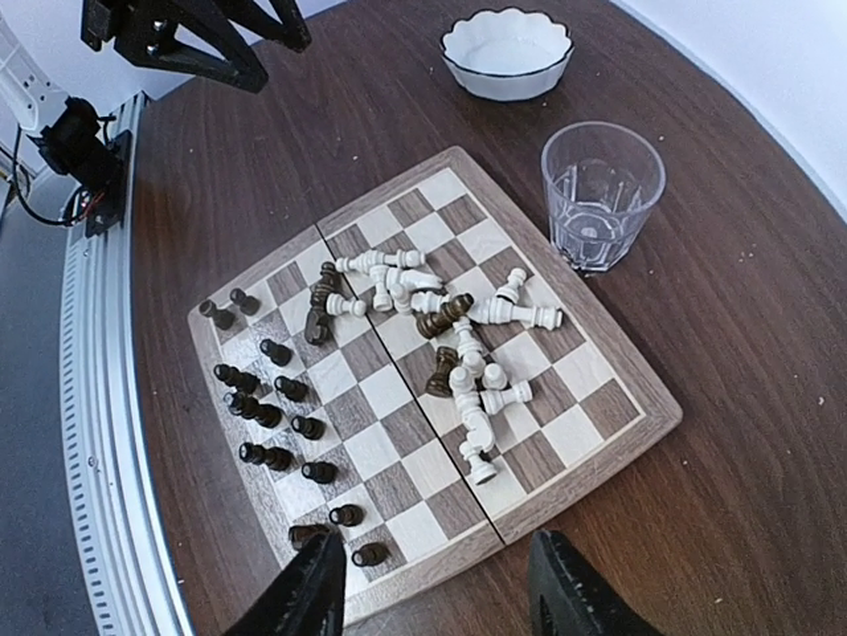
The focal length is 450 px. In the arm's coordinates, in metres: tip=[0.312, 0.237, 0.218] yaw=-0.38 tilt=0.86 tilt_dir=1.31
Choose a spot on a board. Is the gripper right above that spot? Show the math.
Board: pixel (601, 407)
Going straight down, the gripper lands at: (480, 527)
Gap right in the image ≈ 0.082 m
Gap up in the image ≈ 0.069 m
Image right, in the arm's axes = (cos(yaw), sin(yaw)) = (cos(-0.38), sin(-0.38)) = (0.929, -0.371)
Image up, in the arm's axes = (-sin(yaw), cos(yaw)) = (0.371, 0.929)
Move = gap right · image right + gap up · image up = 0.082 · (0.929, -0.371) + 0.069 · (0.371, 0.929) = (0.102, 0.034) m
Goal = tip + move = (0.312, 0.237) + (0.102, 0.034) = (0.414, 0.271) m
Distance to move = √(0.102² + 0.034²) = 0.108 m
Lined up (within 0.02 m)? 0.108 ≥ 0.02, so no
